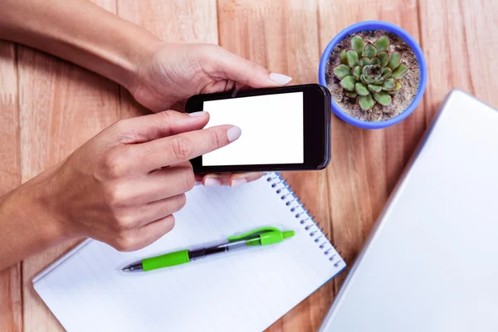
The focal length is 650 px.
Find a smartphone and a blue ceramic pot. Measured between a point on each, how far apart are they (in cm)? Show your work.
Smartphone: at (267, 129), depth ≈ 49.1 cm
Blue ceramic pot: at (370, 28), depth ≈ 52.3 cm
Difference across the image ≈ 11.7 cm
Depth difference = 52.3 − 49.1 = 3.2 cm
Straight-line distance = √(difference across the image² + depth difference²) = √(11.7² + 3.2²) = 12.1 cm
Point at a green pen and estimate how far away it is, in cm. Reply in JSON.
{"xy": [204, 252], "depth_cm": 55.3}
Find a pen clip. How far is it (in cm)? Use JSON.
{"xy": [252, 233], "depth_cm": 55.8}
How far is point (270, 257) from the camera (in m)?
0.559
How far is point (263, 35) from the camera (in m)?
0.573
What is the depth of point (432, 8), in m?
0.570
